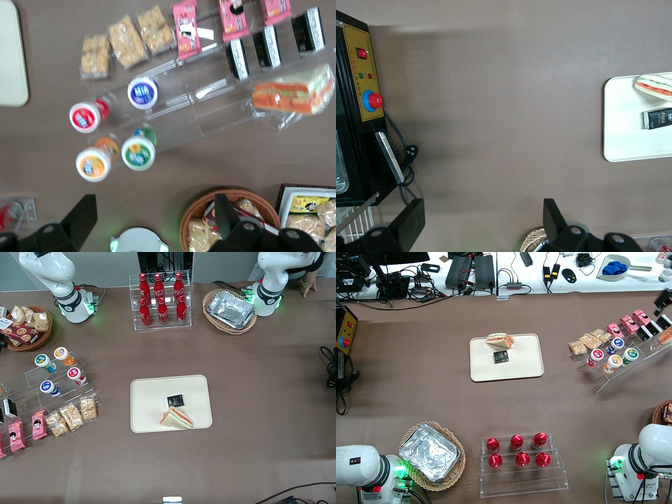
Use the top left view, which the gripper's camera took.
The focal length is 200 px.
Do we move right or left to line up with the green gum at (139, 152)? Left
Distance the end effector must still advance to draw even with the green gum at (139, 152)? 18.4 centimeters
